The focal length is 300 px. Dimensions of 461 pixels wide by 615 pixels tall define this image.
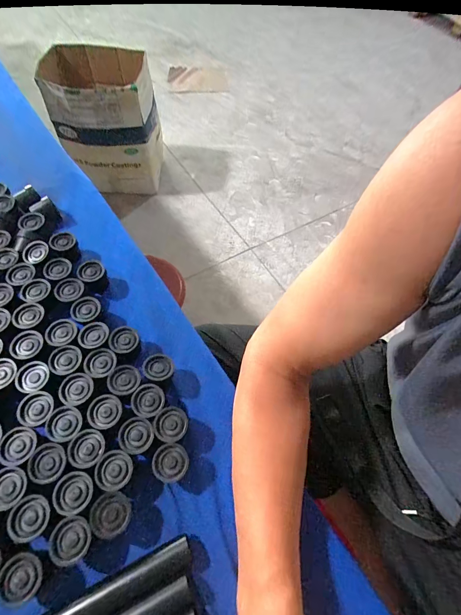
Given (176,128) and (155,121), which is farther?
(176,128)

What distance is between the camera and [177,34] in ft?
5.134

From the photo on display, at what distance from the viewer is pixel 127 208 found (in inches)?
56.44

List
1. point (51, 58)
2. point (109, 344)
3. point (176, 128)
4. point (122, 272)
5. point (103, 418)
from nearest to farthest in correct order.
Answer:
point (103, 418) → point (109, 344) → point (122, 272) → point (51, 58) → point (176, 128)

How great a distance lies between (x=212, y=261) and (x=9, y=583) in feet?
3.756

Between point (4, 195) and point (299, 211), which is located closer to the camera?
point (4, 195)

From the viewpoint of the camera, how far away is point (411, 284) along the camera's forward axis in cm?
20.7

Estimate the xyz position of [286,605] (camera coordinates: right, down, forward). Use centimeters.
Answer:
(4.4, 23.0, 23.5)

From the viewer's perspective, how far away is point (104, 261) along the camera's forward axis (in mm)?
448

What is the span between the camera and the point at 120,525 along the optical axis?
27.9 cm

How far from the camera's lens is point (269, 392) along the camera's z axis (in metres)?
0.306

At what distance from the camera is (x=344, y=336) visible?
10.33 inches

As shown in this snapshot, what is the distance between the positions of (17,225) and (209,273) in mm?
864

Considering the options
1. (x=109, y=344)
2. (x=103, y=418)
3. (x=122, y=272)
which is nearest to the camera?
(x=103, y=418)

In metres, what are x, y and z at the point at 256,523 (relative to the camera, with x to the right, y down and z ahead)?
(0.023, 0.187, 0.265)

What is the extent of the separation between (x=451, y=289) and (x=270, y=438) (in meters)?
0.199

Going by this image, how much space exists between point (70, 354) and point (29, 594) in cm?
21.0

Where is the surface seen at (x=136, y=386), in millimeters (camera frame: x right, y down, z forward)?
(-105, 88, 339)

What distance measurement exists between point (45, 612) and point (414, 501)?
412 millimetres

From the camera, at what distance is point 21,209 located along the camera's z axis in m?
0.445

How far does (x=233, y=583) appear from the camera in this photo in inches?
11.19

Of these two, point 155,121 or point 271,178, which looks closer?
point 155,121

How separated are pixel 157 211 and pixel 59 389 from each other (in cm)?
106.8
